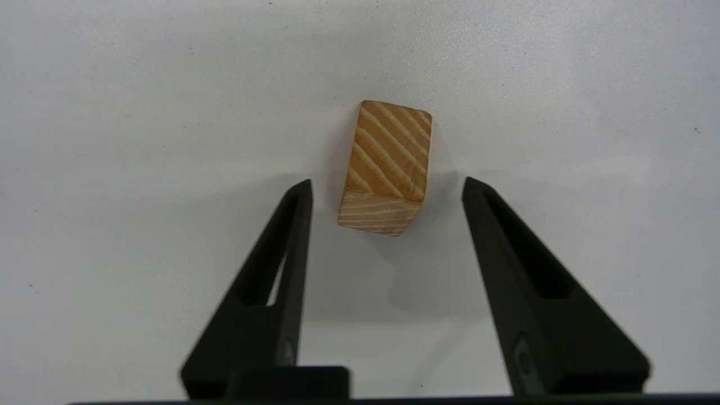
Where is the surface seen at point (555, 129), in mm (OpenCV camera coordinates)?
(68, -28, 128)

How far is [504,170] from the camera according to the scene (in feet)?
0.438

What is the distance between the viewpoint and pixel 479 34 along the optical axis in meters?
0.117

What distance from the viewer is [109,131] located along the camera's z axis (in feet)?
0.417

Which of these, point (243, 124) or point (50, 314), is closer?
point (243, 124)

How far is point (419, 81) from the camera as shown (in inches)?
4.81

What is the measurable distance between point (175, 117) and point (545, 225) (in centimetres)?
14.3

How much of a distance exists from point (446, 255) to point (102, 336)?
0.508 ft

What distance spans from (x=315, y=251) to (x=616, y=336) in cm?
10.1

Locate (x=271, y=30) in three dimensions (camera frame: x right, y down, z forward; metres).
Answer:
(-0.030, -0.057, 0.116)

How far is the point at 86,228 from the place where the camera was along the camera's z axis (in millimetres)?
141

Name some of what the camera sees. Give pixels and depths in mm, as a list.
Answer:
- small triangular wooden wedge (387,163): 116 mm

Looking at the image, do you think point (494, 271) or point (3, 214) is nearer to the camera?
point (494, 271)

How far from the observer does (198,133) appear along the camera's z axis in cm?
12.8

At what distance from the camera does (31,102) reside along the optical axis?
123 millimetres

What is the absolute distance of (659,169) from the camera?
13.4 centimetres

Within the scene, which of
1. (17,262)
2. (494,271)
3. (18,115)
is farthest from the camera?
(17,262)

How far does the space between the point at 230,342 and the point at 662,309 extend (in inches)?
7.00
